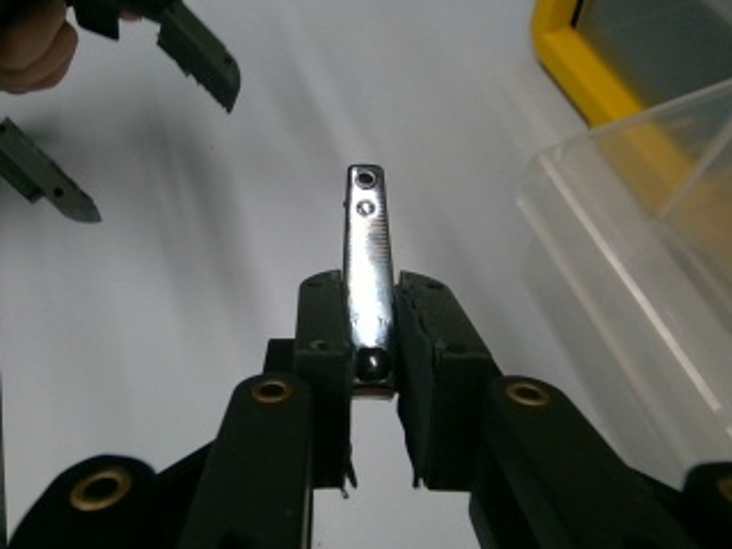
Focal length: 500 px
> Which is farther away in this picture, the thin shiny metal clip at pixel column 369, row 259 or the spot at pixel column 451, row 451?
the thin shiny metal clip at pixel column 369, row 259
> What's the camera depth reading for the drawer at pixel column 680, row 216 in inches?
9.4 in
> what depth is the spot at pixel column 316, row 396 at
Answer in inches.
3.0 in
